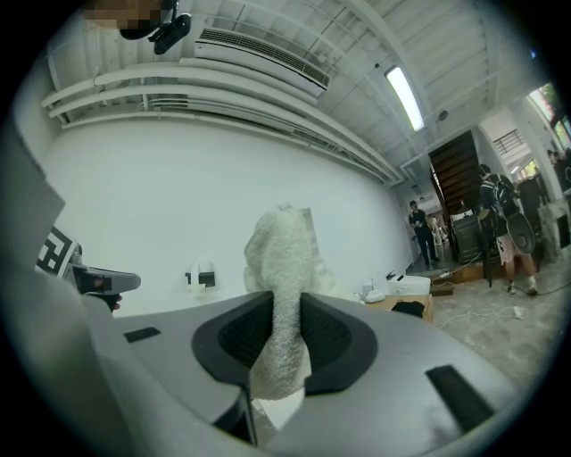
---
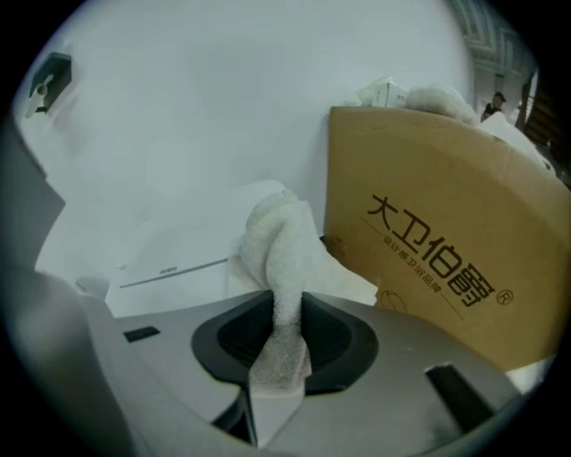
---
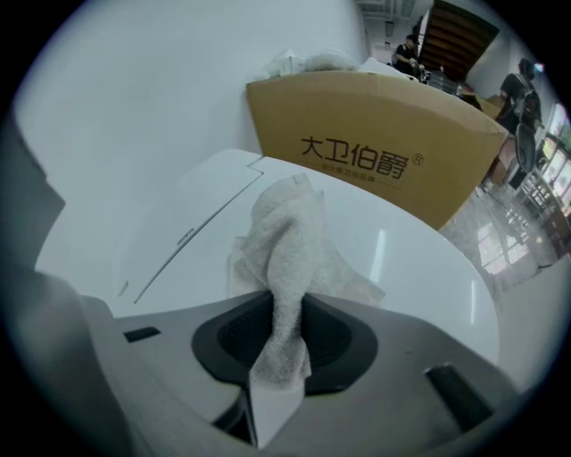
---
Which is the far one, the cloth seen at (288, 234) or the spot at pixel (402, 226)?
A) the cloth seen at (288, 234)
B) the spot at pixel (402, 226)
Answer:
B
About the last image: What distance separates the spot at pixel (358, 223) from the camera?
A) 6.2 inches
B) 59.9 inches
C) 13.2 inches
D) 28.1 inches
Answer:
A
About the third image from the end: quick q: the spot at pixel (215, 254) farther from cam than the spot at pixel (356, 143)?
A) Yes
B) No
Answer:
B
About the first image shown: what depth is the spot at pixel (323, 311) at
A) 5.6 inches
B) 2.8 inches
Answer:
B
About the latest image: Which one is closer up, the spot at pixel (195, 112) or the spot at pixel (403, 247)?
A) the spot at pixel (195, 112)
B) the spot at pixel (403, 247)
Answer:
B
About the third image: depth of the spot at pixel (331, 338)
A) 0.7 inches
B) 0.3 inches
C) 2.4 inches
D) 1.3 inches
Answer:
C
